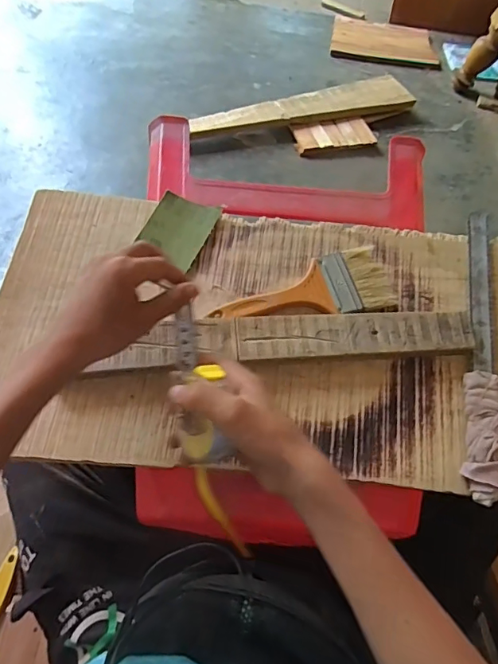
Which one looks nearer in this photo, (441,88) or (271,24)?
(441,88)

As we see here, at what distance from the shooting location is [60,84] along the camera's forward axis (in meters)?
1.212

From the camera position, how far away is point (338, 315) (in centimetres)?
46.1

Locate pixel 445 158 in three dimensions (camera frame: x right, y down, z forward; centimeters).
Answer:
(47.8, -42.2, 116.7)

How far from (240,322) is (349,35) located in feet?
4.506

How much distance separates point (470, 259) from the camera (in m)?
0.511

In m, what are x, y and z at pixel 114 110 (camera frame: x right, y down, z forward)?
(-0.334, -0.549, 1.187)

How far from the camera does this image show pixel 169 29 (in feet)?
4.582

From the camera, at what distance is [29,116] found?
3.674 ft

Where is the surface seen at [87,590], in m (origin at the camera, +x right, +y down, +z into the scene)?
(-0.148, 0.237, 0.440)

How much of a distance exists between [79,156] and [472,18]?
4.247 ft

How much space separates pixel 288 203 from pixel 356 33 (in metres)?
1.220

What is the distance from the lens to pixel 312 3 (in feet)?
6.743

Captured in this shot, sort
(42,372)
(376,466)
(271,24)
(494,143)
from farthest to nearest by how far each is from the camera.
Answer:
(271,24), (494,143), (376,466), (42,372)

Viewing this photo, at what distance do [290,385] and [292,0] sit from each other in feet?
7.365

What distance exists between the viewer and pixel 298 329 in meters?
0.451

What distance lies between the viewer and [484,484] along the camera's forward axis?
409 millimetres

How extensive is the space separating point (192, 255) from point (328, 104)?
0.846m

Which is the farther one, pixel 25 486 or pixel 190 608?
pixel 25 486

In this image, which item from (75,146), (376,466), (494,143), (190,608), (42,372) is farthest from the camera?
(494,143)

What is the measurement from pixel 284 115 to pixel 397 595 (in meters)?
1.077

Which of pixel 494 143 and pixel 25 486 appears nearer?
pixel 25 486

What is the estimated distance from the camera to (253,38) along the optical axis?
4.663 ft
